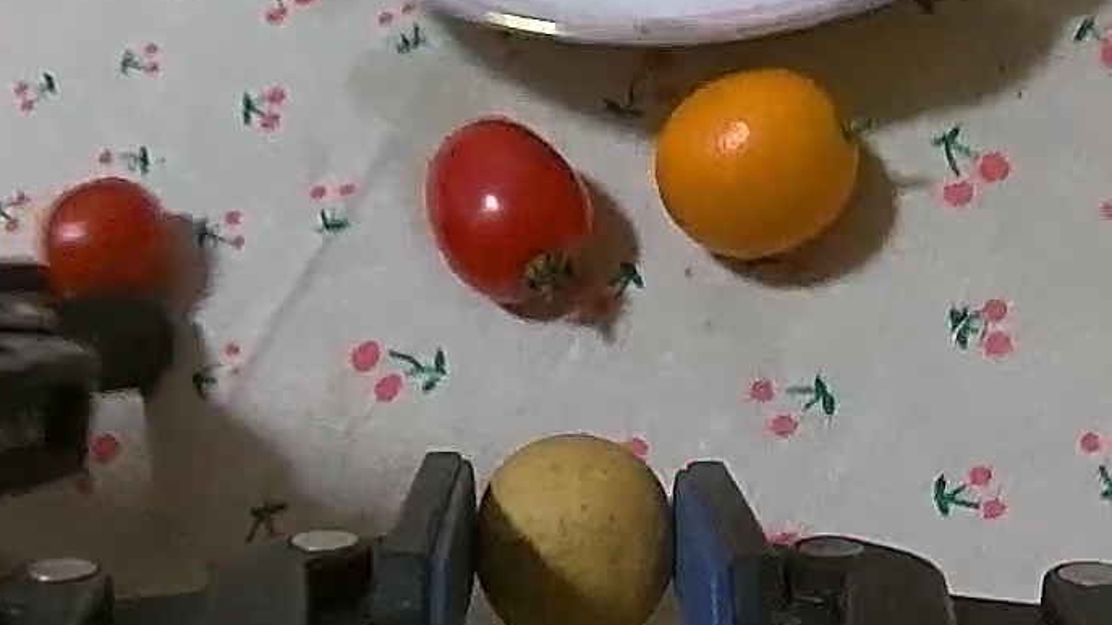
Which edge of the image, left or right, should be trimmed inward to remove the orange at pixel (758, 167) while keeping the red tomato at pixel (505, 203)? Answer: right
Which side of the image is free of the orange at pixel (758, 167), right or left? Answer: left
